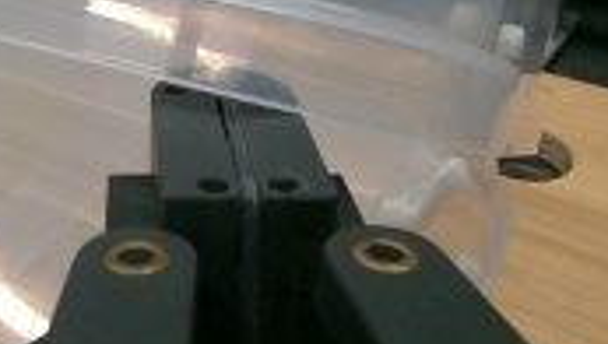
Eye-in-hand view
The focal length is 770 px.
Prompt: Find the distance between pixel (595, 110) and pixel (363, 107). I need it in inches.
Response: 15.3 in.

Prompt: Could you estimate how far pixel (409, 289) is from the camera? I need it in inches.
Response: 2.9 in.

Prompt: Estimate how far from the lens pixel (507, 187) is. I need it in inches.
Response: 15.8 in.

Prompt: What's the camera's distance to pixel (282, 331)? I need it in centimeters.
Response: 8.8 cm.

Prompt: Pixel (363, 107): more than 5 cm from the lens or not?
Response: Yep.

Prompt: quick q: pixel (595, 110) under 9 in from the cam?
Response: Nope.

